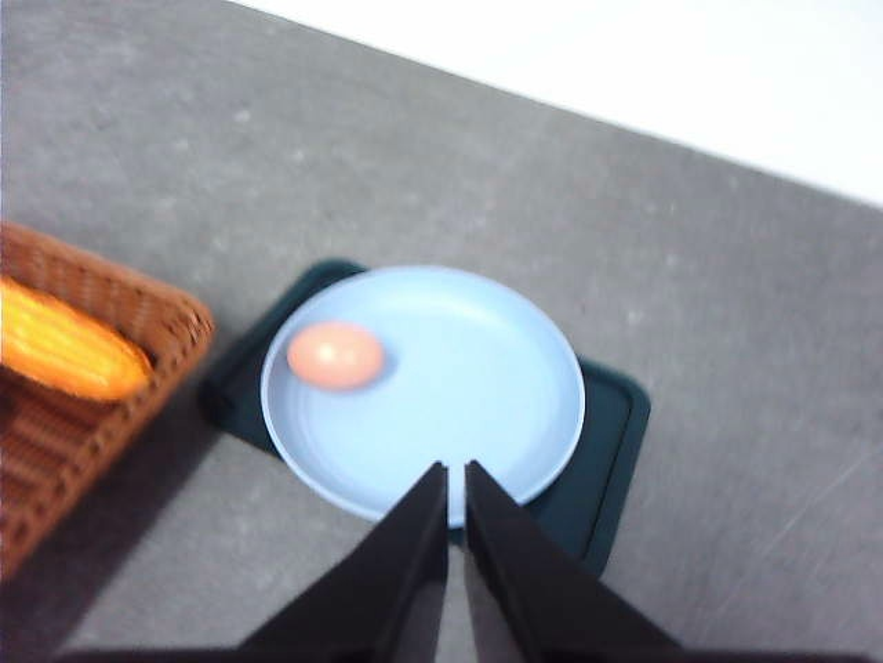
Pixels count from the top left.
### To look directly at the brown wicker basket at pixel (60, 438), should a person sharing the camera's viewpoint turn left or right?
left

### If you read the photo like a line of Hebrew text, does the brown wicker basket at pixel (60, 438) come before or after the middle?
after

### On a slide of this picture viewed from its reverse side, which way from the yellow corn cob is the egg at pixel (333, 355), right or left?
left

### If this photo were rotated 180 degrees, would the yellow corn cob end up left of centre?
no

